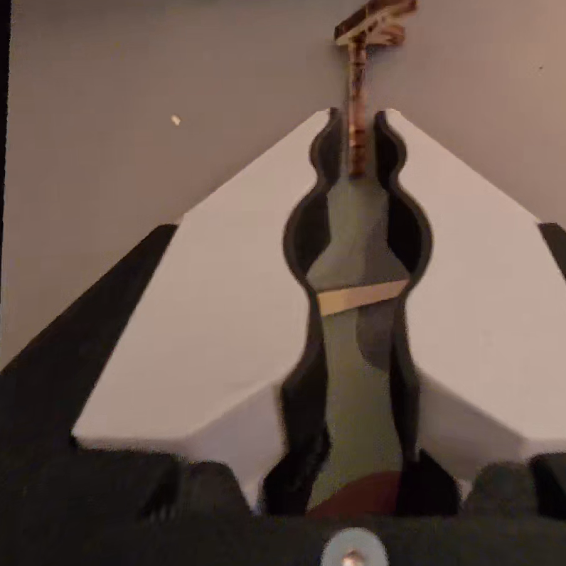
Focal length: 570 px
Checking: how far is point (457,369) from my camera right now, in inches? 2.8 inches
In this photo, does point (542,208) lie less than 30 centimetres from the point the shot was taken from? yep
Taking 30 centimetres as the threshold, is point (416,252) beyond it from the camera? nope
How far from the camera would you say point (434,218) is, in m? 0.093 metres
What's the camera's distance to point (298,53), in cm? 15.4 centimetres
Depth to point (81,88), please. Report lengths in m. 0.179 metres
